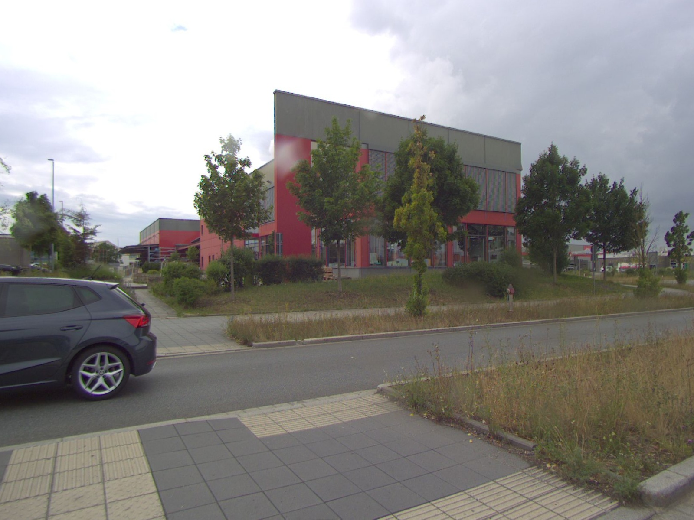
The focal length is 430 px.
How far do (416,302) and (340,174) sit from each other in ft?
25.9

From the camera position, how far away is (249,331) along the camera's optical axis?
9237mm

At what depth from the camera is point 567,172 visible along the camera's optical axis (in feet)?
96.2

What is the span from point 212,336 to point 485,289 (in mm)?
18280

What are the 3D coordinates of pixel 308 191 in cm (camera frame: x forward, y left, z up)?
(1838, 169, 283)

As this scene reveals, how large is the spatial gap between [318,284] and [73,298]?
16.3 meters

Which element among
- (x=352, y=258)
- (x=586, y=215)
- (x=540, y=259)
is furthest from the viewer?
(x=540, y=259)

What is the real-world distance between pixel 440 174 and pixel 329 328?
12891 millimetres

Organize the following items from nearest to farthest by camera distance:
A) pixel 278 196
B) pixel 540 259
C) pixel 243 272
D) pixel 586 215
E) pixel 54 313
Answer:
pixel 54 313, pixel 243 272, pixel 278 196, pixel 586 215, pixel 540 259

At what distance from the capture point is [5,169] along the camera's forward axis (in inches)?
524

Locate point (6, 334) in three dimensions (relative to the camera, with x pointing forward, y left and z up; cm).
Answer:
(441, 366, -77)

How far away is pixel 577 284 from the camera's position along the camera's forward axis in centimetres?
3021

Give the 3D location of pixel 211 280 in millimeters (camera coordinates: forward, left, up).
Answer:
(18431, 5978, -869)

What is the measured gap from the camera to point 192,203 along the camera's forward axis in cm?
1754

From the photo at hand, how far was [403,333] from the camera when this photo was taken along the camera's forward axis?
10.8 m

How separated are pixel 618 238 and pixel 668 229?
774 cm

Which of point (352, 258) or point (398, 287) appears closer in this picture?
point (398, 287)

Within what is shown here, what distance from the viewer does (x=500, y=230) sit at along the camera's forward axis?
1481 inches

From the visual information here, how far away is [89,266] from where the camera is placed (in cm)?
2107

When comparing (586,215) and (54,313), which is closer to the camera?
(54,313)

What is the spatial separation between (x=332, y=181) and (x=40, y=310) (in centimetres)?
1483

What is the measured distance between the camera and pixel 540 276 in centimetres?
3115
